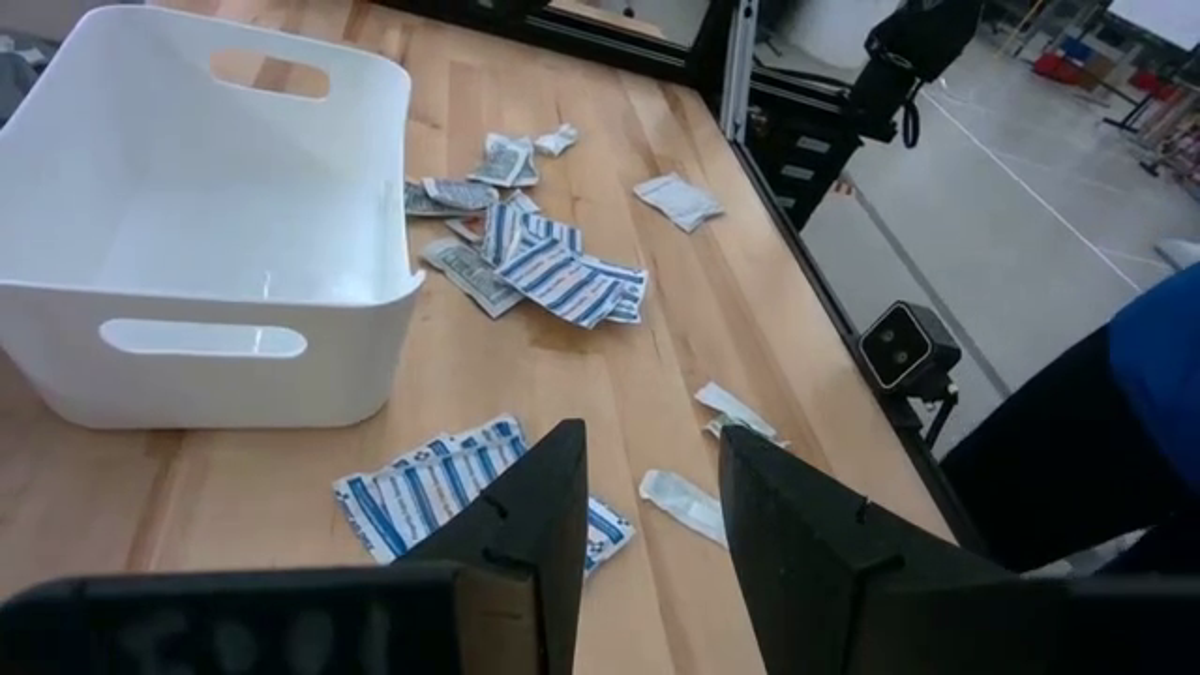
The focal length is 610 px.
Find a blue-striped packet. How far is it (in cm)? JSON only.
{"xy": [569, 287], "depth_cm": 35.5}
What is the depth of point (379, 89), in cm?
32.5
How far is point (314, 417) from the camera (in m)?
0.245
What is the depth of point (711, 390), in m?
0.346
